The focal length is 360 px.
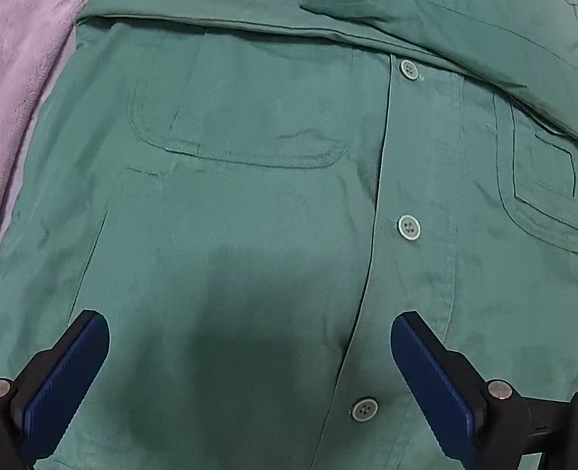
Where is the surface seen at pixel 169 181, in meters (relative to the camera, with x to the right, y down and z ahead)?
(-0.071, -0.032, 0.203)

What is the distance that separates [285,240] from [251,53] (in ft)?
0.415

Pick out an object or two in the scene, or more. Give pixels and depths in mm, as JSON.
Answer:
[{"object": "green button-up jacket", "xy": [246, 177], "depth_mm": 208}]

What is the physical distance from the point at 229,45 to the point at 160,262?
0.493 feet

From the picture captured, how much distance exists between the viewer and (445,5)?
0.733ft

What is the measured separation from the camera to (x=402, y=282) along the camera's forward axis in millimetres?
211

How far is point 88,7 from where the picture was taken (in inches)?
7.43

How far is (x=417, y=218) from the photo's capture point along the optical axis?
218mm

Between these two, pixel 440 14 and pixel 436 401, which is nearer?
pixel 436 401

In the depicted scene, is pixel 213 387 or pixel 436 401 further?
pixel 213 387

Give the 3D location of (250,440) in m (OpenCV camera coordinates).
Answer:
(-0.020, 0.125, 0.188)

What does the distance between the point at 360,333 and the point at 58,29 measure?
303 mm

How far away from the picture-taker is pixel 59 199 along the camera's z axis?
7.56 inches

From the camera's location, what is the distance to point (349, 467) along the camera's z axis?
0.622ft

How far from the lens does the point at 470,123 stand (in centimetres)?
22.9

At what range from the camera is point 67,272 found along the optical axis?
189mm

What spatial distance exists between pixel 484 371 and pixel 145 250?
0.238 meters
